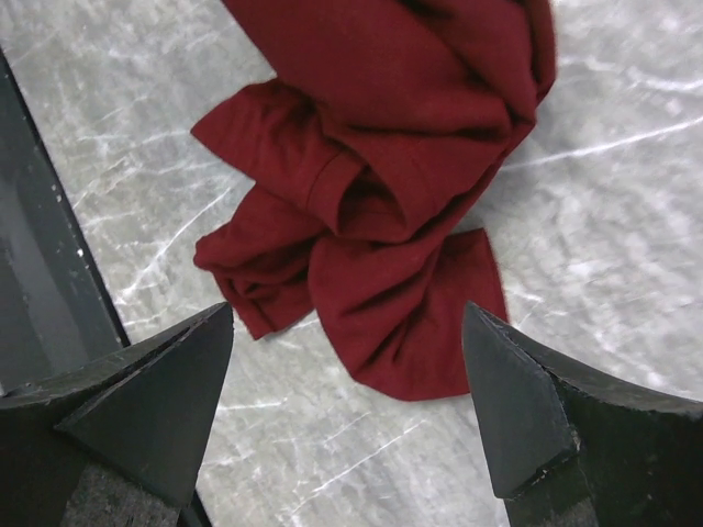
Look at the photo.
Ignoring left-right and up-down, how far ahead of the fingers along the tool axis is the red cloth seen at (399, 103), in millimetres?

93

Need the left-right offset of the red cloth seen at (399, 103) wrt the fingertips. (Unit: millimetres) Positive means right.

+22

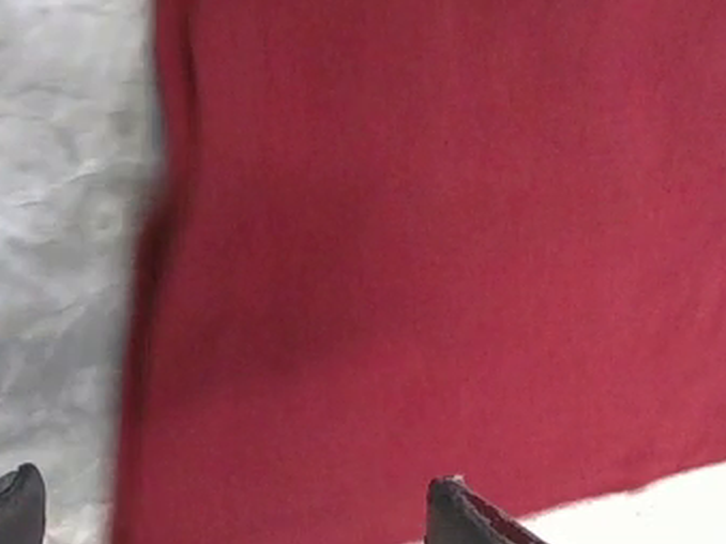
Ignoring left-right and up-down, how far ahead of the fingers along the tool axis is the red cloth seen at (555, 206), in millimetres?

78

Need the left-right offset of the red cloth seen at (555, 206) wrt the fingertips. (Unit: millimetres) Use signs: + is right.

+73

